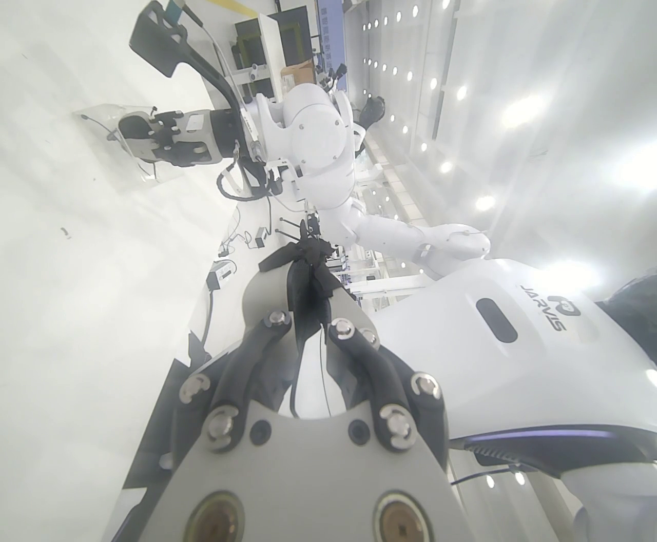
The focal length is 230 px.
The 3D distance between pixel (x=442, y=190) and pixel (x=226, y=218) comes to 5.6 metres.
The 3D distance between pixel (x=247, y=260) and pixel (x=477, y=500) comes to 4.0 metres.
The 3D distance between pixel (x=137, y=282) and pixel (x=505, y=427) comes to 0.5 metres.
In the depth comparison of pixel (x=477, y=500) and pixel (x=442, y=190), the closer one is pixel (x=477, y=500).
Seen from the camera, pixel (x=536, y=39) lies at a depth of 3.0 metres.
